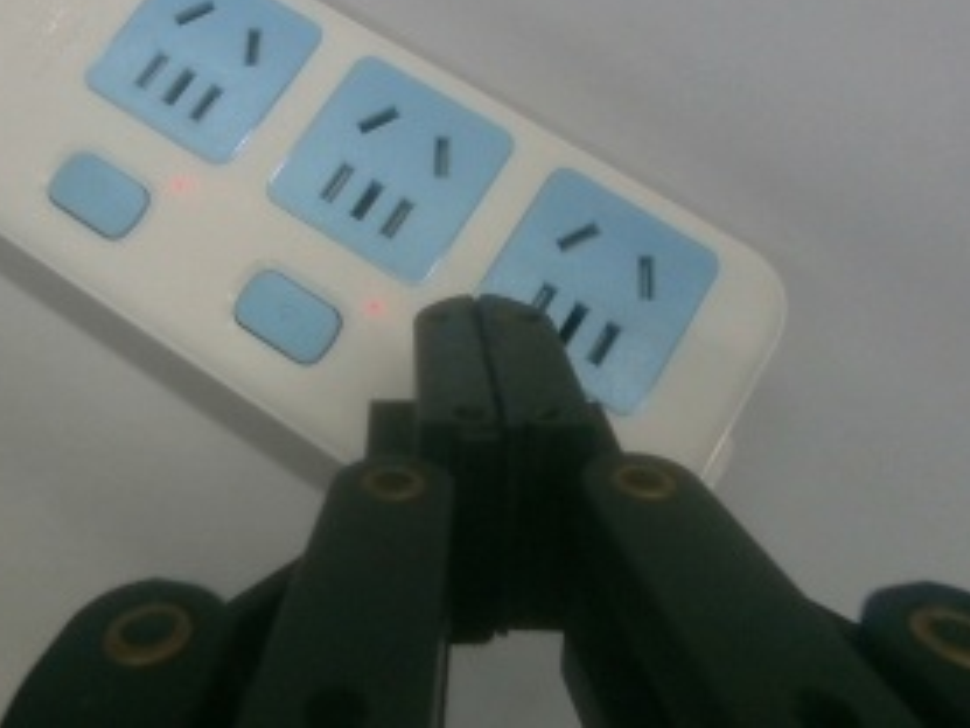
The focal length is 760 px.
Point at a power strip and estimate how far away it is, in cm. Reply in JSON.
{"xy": [225, 159], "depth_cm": 13.8}
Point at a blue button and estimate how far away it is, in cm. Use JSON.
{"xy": [281, 313], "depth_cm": 13.2}
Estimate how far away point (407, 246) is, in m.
0.13
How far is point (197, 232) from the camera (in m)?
0.14
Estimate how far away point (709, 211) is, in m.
0.17
